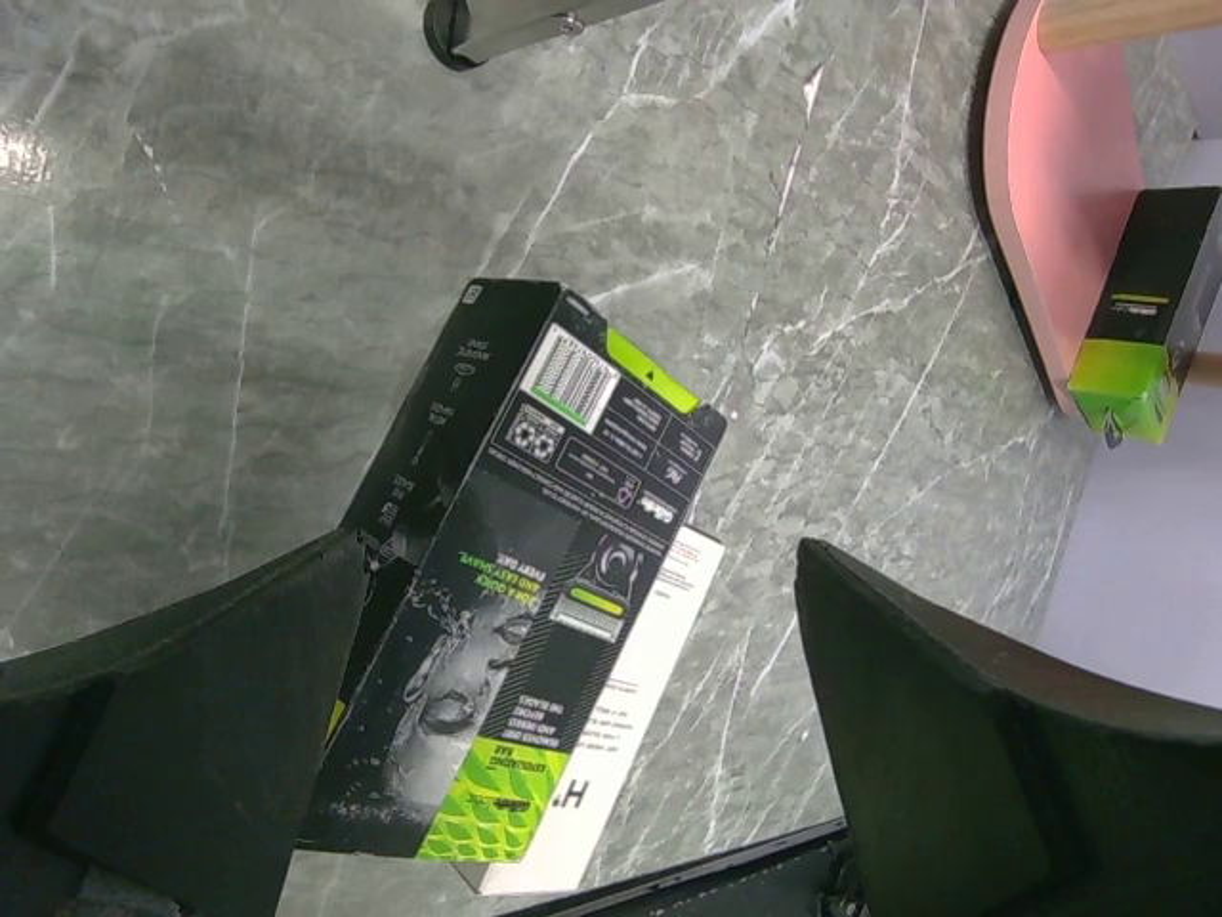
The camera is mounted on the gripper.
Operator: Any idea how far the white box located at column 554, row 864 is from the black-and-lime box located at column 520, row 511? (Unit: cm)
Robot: 17.2 cm
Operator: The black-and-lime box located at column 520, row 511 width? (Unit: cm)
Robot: 10.5 cm
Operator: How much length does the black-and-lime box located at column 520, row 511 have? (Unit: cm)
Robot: 17.7 cm
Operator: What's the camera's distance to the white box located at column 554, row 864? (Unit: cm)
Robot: 31.0 cm
